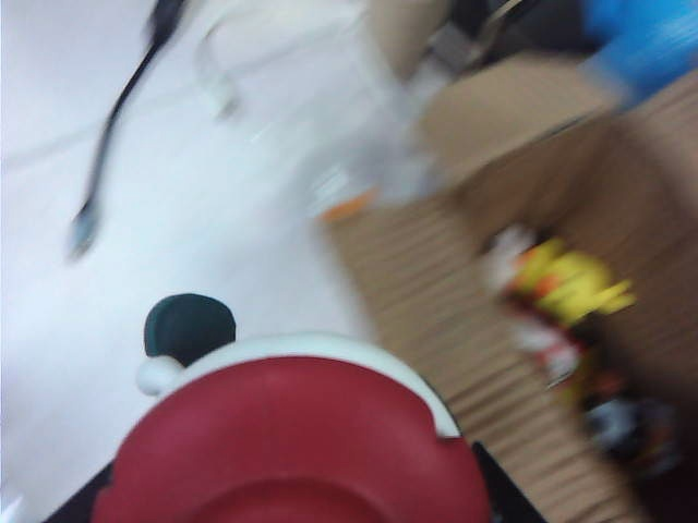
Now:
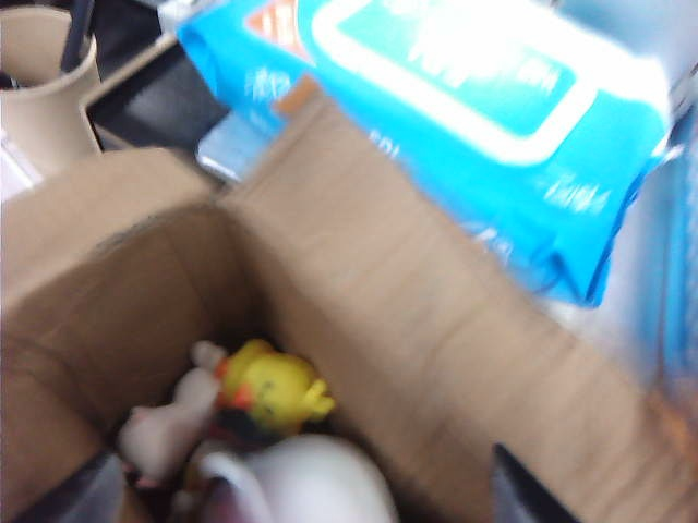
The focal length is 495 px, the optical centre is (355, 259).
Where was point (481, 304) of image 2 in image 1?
out of view
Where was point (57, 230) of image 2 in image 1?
[510, 108]
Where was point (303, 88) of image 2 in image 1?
out of view
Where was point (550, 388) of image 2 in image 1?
out of view
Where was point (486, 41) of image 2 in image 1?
out of view
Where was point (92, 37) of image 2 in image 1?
out of view
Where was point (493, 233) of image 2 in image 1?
out of view
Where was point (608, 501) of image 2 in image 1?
out of view
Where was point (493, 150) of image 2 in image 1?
out of view
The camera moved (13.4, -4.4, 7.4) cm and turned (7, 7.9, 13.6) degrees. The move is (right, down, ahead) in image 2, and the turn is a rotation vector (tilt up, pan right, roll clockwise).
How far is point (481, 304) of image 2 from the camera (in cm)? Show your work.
Same point in image 1: out of view, so can't triangulate
Estimated depth ~ 16.7 cm
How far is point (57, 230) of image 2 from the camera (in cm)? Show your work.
Same point in image 1: (510, 108)
Lens distortion: small
With the camera's turn undone = (510, 108) rotated by (-7, -7.9, -13.6) degrees = (404, 153)
Parallax in x = 404 - 57 = 347 px
Pixels from centre = 404 - 355 = 49 px
Depth = (focal length * move right - pixels from centre * move ahead) / parallax = (495 * 13.4 - 49 * 7.4) / 347 = (6633 - 362.6) / 347 = 6270.4 / 347 = 18.1 cm
